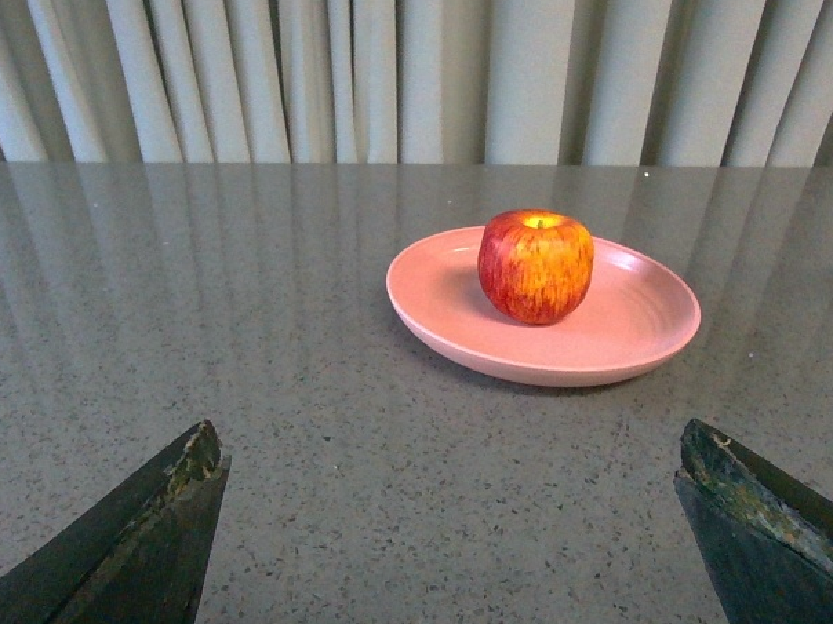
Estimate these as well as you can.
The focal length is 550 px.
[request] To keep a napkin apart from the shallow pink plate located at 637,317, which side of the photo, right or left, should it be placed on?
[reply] Left
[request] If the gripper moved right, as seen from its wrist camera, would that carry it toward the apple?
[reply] Yes
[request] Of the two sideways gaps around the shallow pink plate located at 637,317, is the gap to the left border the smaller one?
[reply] No
